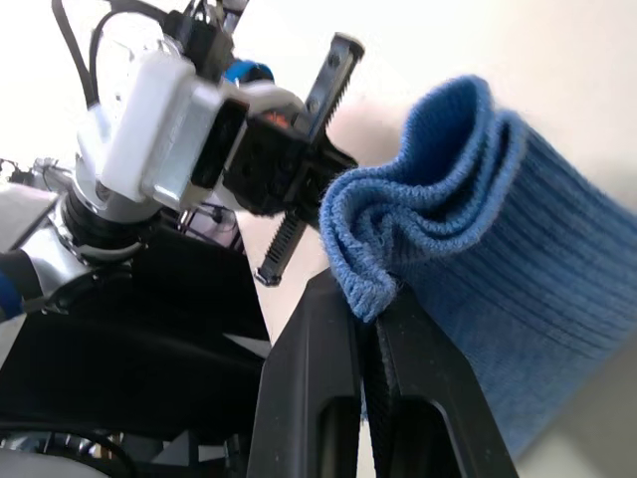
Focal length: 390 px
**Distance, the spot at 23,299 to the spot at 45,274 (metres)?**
0.021 m

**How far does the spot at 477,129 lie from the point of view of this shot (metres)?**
0.073 m

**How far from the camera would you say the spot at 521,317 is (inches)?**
3.8 in

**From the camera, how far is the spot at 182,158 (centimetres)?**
13.4 cm

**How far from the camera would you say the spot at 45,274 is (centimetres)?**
27.6 cm

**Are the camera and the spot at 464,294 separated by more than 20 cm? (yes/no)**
No

